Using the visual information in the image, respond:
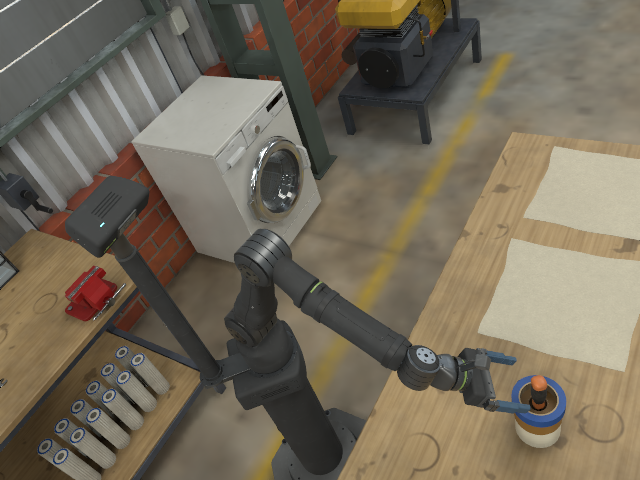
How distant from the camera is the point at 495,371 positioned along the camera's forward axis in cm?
146.2

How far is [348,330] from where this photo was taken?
3.812 feet

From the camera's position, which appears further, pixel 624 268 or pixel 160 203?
pixel 160 203

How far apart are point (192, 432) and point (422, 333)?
4.763ft

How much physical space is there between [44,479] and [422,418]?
179.1cm

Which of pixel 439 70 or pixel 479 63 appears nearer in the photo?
pixel 439 70

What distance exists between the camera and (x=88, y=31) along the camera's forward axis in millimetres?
2606

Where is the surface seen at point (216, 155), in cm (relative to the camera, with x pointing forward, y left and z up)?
(257.7, 47.0, 38.4)

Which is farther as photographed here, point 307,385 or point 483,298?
point 307,385

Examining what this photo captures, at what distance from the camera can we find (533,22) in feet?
14.01

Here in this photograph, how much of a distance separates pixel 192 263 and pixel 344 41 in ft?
7.06

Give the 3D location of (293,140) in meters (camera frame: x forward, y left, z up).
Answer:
(3.065, 0.143, 0.538)

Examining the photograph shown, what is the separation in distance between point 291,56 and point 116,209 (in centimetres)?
218.8

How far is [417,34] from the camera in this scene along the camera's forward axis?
11.108 feet

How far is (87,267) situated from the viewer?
85.88 inches

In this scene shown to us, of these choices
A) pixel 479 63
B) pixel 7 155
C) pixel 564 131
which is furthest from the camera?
pixel 479 63

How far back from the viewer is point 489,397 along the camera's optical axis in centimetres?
112.7

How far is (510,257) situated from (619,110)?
2.20 metres

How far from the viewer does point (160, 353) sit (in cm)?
271.1

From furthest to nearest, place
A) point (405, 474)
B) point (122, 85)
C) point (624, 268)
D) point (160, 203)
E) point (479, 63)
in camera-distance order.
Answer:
point (479, 63) → point (160, 203) → point (122, 85) → point (624, 268) → point (405, 474)

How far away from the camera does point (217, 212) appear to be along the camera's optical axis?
9.589 feet

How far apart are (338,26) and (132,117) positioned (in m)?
1.95

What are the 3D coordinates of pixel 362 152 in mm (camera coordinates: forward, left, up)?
(3700, -277, 571)
